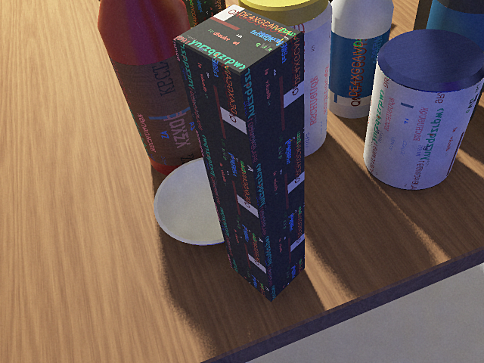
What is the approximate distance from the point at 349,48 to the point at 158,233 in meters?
0.228

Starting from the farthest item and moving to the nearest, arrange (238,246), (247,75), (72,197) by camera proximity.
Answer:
(72,197), (238,246), (247,75)

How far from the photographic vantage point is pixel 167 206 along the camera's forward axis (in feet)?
1.203

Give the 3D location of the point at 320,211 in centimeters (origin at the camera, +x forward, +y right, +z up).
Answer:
(36.1, 6.5, -2.5)

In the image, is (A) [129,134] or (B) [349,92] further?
(A) [129,134]

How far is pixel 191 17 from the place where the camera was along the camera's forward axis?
0.503 m

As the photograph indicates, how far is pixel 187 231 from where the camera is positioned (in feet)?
1.165

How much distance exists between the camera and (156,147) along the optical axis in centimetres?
38.0

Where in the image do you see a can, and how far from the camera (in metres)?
[421, 107], 0.296 metres

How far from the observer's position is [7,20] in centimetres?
65.8

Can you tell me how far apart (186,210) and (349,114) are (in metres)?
0.187

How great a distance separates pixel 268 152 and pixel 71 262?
0.746 ft

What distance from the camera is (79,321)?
1.051 ft

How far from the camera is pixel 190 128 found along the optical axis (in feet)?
1.210

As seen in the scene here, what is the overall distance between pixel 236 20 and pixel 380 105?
0.169 m

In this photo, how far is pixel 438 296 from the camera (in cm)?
113.9

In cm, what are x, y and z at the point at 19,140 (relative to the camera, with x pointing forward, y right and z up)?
(46.7, -24.0, 4.4)
